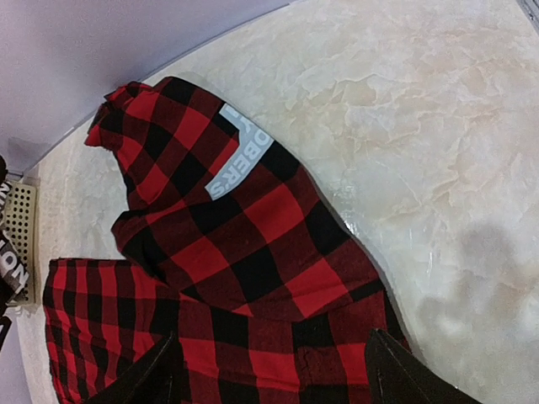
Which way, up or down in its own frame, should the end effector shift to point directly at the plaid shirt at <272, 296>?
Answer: Down
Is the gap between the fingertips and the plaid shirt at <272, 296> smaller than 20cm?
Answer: Yes
